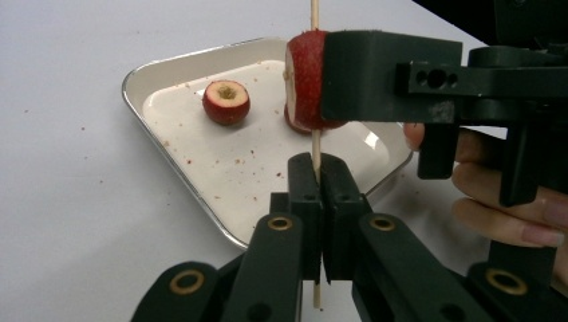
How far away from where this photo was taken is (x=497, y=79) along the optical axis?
0.258 feet

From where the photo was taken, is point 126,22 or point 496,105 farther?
point 126,22

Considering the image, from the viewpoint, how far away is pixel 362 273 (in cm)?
7.2

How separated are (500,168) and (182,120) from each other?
0.18 m

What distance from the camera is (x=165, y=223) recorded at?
0.14 meters

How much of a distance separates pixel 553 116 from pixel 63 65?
0.842 feet

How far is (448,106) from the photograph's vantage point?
8.2 cm

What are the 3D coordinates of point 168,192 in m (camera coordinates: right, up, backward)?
(-0.061, -0.017, -0.153)

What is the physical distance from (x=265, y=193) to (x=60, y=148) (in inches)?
4.43

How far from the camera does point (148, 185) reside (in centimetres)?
15.3

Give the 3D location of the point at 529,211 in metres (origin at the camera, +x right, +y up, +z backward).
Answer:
(0.098, -0.020, -0.115)

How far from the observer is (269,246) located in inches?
2.41

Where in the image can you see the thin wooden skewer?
(315, 150)

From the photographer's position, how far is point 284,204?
8.6 cm

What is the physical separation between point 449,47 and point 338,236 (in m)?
0.06

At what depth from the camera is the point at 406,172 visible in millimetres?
207

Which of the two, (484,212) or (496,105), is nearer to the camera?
(496,105)

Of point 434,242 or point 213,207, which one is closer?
point 213,207
